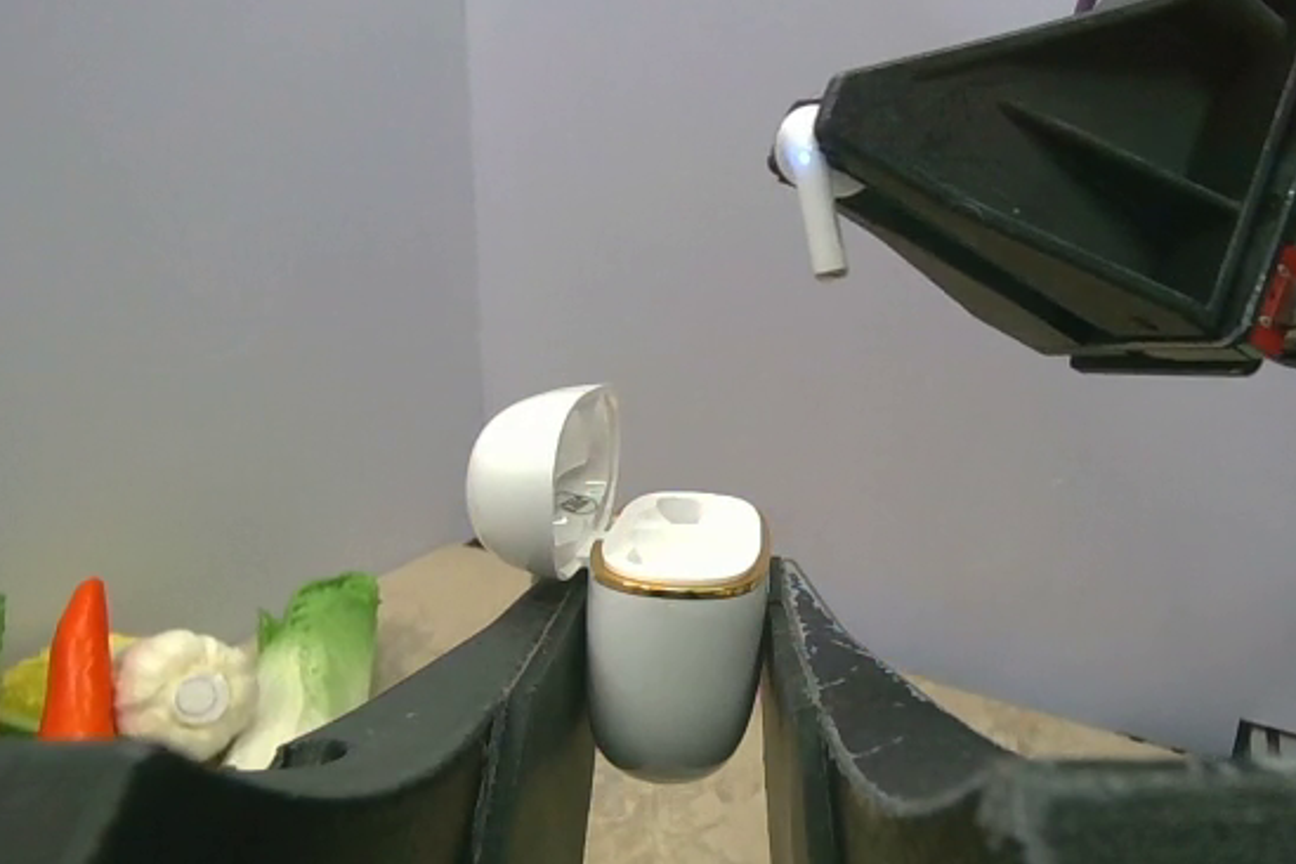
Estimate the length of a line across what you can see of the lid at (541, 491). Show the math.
Real size ≈ 2.5 cm
Opposite edges: (541, 395), (541, 577)
Apparent size = 577 - 395 = 182 px
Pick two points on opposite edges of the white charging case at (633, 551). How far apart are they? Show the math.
Real size ≈ 5.1 cm
Opposite edges: (543, 396), (740, 734)
Apparent size = sqrt((740 - 543)^2 + (734 - 396)^2) = 391 px
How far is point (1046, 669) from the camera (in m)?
0.742
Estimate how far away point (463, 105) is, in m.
0.863
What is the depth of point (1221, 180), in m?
0.170
